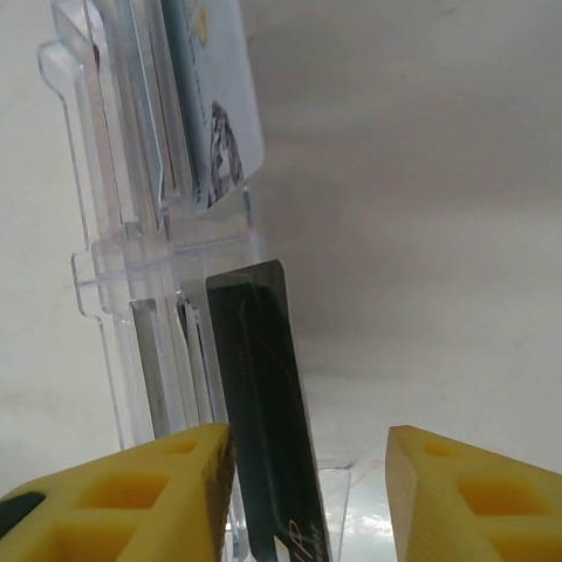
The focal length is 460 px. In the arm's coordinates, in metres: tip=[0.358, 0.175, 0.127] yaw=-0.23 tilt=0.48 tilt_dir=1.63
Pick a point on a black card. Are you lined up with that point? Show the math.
Black card: pixel (264, 386)
Where the gripper would land: (315, 432)
Offset right in the image ≈ -0.011 m
Offset up in the image ≈ 0.010 m
Image right, in the arm's axes = (cos(yaw), sin(yaw)) = (cos(-0.23), sin(-0.23)) = (0.974, -0.228)
Image up, in the arm's axes = (-sin(yaw), cos(yaw)) = (0.228, 0.974)
Move = offset right * image right + offset up * image up = -0.011 * (0.974, -0.228) + 0.010 * (0.228, 0.974) = (-0.008, 0.012) m
New position = tip + move = (0.358, 0.175) + (-0.008, 0.012) = (0.350, 0.187) m
Length of the move = sqrt((-0.008)^2 + 0.012^2) = 0.014 m
Lined up (within 0.02 m)? 0.014 < 0.02, so yes
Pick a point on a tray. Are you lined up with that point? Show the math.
Tray: pixel (108, 281)
Where the gripper would land: (315, 432)
Offset right in the image ≈ -0.112 m
Offset up in the image ≈ 0.032 m
Image right, in the arm's axes = (cos(yaw), sin(yaw)) = (cos(-0.23), sin(-0.23)) = (0.974, -0.228)
Image up, in the arm's axes = (-sin(yaw), cos(yaw)) = (0.228, 0.974)
Move = offset right * image right + offset up * image up = -0.112 * (0.974, -0.228) + 0.032 * (0.228, 0.974) = (-0.102, 0.057) m
New position = tip + move = (0.358, 0.175) + (-0.102, 0.057) = (0.256, 0.232) m
Length of the move = sqrt((-0.102)^2 + 0.057^2) = 0.117 m
Lined up (within 0.02 m)? 0.117 >= 0.02, so no
